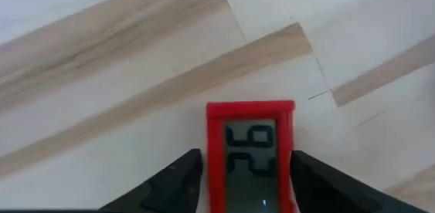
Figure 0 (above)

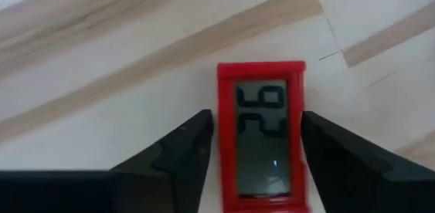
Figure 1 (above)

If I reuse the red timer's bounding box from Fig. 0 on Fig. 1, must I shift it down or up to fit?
up
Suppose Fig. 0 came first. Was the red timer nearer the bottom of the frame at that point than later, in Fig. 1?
yes
